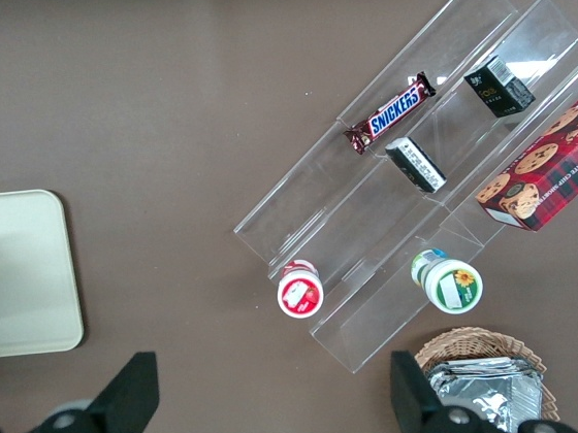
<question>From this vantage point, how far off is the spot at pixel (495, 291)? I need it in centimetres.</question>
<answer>It's 62.6 centimetres away.</answer>
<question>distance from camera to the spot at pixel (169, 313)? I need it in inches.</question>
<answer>About 25.3 inches.</answer>
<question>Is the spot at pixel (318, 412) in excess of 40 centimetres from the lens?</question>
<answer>yes</answer>
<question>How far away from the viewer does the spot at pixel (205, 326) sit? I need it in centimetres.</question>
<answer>64.3 centimetres or so.</answer>
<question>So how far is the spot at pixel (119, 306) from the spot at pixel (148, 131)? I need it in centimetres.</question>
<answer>I get 27.2 centimetres.</answer>
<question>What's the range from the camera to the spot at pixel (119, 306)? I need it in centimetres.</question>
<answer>Depth: 64.4 centimetres.</answer>
